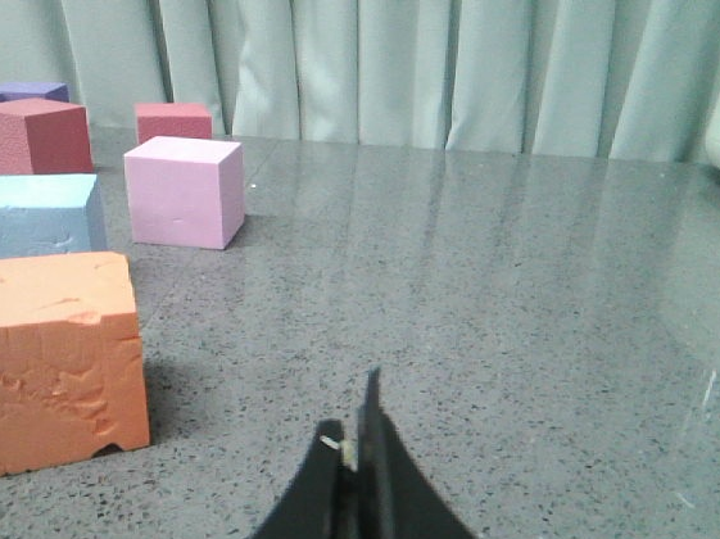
the orange cube left-right relation to gripper	Left
end effector to the orange cube axial	9.5 cm
